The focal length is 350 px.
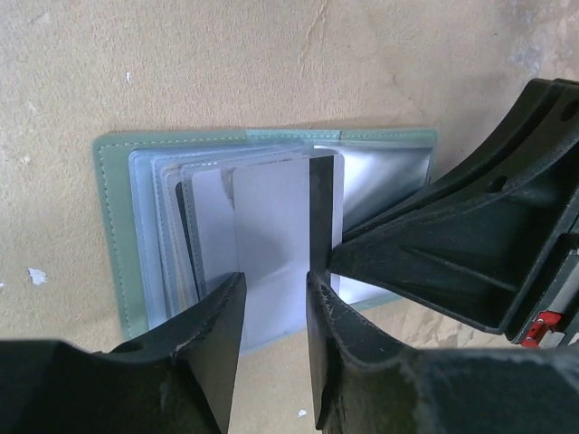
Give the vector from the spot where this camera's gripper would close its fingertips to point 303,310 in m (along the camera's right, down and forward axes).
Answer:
(0.013, 0.021, 0.028)

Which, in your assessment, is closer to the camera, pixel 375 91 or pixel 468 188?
pixel 468 188

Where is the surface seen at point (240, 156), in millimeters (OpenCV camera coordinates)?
(-21, -25, 139)

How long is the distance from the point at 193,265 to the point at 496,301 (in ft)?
0.429

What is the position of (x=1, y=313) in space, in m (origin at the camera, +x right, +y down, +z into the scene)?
(-0.108, 0.035, 0.129)

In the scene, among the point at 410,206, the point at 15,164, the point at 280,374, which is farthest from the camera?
the point at 280,374

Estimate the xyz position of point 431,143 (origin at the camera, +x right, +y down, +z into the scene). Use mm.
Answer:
(77, -43, 197)

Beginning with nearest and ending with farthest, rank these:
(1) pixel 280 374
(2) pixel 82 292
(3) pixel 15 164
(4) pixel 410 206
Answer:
(3) pixel 15 164 < (2) pixel 82 292 < (4) pixel 410 206 < (1) pixel 280 374

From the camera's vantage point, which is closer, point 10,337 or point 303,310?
point 10,337

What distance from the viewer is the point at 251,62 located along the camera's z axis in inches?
5.61

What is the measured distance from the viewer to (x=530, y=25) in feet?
0.673

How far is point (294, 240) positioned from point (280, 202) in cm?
2.0

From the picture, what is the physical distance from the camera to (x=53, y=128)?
120 millimetres

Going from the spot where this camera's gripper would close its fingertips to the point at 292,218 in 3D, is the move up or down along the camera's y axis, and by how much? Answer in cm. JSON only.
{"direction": "up", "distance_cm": 2.6}

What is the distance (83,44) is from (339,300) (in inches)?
4.69

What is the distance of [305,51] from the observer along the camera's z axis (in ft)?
0.494

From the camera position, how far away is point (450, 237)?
15.0 cm

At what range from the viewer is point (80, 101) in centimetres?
12.1

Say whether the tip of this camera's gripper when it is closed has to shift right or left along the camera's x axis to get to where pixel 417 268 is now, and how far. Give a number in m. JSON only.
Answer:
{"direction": "right", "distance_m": 0.065}

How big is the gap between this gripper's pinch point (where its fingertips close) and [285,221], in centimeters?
2.5

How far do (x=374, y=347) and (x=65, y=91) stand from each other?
0.413ft

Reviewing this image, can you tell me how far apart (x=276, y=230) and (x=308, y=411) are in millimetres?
134

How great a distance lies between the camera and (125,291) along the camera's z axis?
5.64 inches

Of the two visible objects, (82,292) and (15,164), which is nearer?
(15,164)

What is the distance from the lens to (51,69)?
4.52 inches

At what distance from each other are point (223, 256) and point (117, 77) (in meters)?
0.077

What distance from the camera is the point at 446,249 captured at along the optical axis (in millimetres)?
153
